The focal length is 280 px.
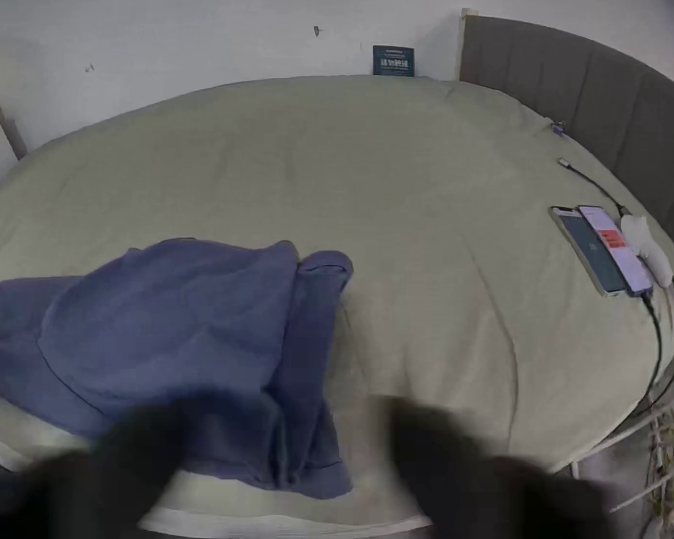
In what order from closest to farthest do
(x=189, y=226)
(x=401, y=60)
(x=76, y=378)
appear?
(x=76, y=378) < (x=189, y=226) < (x=401, y=60)

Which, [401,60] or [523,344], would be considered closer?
[523,344]

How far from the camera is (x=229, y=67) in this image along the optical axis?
2.725 ft

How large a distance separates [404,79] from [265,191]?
665mm

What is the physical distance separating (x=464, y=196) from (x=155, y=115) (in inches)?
27.21

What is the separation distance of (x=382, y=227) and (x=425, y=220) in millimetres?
47

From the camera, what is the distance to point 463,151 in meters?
0.36

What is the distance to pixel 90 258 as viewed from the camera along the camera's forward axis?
0.21 metres

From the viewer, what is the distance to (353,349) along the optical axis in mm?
178

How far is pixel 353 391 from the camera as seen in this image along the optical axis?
0.528 ft

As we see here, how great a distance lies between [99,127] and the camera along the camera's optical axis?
52.7cm

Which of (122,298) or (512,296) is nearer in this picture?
(122,298)

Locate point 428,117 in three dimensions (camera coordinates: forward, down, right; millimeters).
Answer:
(442, -273, 176)

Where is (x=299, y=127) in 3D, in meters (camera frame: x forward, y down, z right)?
(0.388, -0.219, -0.052)

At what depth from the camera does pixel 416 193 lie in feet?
0.95

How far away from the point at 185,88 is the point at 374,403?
1233 millimetres

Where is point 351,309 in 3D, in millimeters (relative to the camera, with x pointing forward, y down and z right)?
(197, 29, 11)

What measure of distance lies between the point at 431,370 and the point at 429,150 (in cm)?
30.4

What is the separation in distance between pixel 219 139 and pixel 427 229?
326 mm

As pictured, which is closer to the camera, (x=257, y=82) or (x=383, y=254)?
(x=383, y=254)

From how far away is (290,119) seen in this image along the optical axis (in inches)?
16.20

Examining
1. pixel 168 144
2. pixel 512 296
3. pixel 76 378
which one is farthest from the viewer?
pixel 168 144

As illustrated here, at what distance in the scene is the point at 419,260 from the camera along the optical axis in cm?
23.0
